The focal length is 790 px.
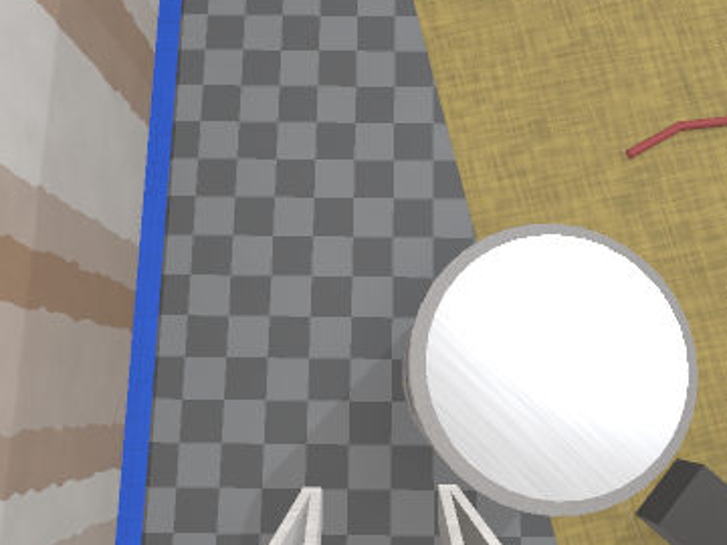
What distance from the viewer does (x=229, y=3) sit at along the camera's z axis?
0.336m

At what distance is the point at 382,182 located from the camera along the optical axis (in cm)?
32.3

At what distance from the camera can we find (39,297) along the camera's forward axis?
748 millimetres

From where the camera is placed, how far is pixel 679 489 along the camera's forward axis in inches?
11.02

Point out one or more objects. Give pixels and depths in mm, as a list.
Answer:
- cube (701,517): 274 mm
- can (552,370): 201 mm

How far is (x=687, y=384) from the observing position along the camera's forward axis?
19.9 centimetres

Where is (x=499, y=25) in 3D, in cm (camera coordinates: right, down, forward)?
(5.8, -10.6, 33.1)

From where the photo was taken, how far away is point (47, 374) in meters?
0.773

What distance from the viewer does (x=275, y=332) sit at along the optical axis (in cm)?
31.5

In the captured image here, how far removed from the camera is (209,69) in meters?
0.332

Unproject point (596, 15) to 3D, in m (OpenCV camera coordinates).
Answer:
(0.100, -0.111, 0.331)
